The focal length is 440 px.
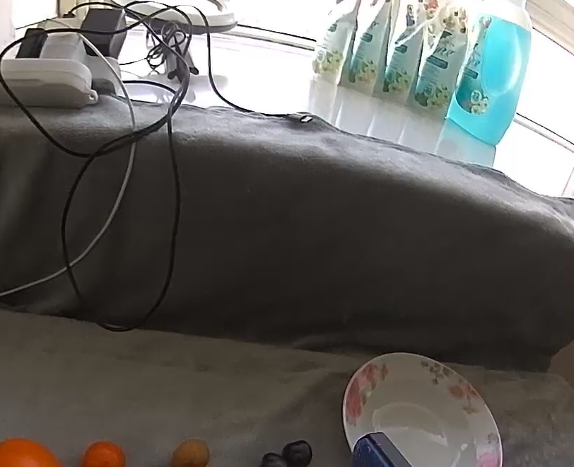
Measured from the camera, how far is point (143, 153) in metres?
0.33

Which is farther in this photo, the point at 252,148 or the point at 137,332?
the point at 137,332

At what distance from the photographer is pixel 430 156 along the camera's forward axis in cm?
45.3

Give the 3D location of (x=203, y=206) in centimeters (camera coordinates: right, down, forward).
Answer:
(-6.9, -2.3, 36.2)

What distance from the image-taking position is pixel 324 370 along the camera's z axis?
1.370ft

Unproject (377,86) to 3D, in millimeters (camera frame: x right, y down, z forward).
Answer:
(170, -259, 732)

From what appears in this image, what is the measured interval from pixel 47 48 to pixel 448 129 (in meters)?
0.62

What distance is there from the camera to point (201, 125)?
0.35 meters

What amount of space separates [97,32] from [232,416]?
0.37 meters

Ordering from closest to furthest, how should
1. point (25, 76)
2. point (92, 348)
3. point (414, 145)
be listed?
point (25, 76)
point (92, 348)
point (414, 145)

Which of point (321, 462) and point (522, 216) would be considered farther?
point (522, 216)

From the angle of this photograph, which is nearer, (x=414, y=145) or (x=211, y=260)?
(x=211, y=260)

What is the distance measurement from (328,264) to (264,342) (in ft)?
0.37

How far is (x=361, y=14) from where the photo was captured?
2.193 ft

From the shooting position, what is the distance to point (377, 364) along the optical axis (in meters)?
0.41

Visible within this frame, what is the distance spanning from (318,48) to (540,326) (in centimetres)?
55.3

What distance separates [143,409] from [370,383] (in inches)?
8.36

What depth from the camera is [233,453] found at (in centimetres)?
31.8

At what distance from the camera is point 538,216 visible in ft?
1.40

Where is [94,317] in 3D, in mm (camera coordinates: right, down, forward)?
(-196, 84, 407)

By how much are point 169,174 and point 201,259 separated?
0.09m

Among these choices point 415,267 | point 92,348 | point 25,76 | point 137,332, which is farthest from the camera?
point 415,267

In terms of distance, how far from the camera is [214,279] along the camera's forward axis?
407 mm
